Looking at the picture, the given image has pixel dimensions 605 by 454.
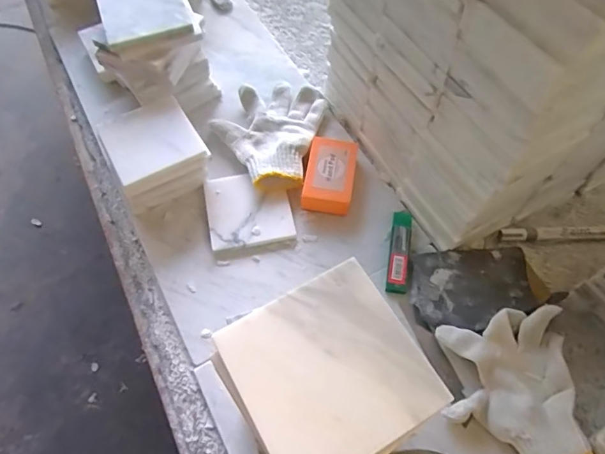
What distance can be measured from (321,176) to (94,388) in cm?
106.8

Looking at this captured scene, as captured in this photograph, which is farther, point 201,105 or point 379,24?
point 201,105

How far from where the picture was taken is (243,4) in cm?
79.5

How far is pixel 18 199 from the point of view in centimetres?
159.4

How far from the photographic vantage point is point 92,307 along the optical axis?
1.400 metres

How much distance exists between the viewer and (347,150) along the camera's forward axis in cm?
60.0

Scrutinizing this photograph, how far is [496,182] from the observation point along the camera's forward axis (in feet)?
1.439

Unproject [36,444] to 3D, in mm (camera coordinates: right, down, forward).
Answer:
(-688, 561, 1220)

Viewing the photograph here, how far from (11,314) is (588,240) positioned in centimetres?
151.6

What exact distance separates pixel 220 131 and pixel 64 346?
103.7 centimetres

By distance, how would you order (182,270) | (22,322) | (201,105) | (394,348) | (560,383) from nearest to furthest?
(394,348), (560,383), (182,270), (201,105), (22,322)

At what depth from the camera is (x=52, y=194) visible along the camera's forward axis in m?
1.612

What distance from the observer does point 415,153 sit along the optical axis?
0.542m

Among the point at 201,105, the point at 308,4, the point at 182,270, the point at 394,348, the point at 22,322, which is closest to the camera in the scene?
the point at 394,348

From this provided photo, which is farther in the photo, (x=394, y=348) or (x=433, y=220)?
(x=433, y=220)

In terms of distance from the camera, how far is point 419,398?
0.846 ft

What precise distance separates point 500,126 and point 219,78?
43.9 cm

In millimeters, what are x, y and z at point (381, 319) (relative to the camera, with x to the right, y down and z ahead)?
(47, 54, 279)

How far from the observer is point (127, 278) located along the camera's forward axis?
0.563 m

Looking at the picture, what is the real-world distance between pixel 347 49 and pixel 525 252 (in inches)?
13.03

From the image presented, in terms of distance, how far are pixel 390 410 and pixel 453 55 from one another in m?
0.311

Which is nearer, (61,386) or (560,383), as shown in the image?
(560,383)

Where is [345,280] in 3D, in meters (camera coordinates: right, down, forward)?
(0.027, 0.033, 0.293)
